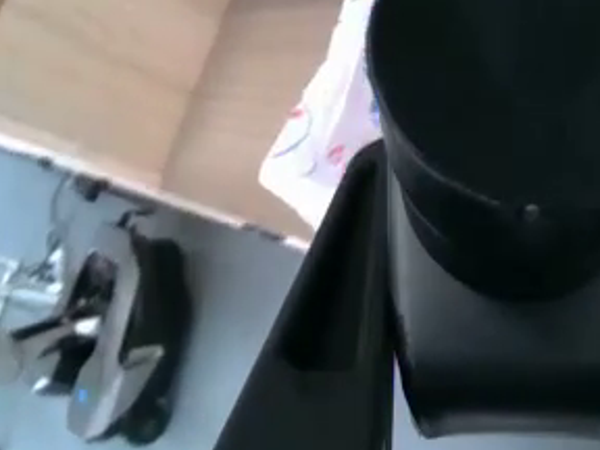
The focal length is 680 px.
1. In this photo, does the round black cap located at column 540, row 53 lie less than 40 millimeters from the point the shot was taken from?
No.
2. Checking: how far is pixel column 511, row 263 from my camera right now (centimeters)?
6.9
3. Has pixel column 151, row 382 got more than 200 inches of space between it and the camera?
No.
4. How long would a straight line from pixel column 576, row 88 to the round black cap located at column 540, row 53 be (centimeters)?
0.5
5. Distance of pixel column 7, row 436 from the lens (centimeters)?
307.4
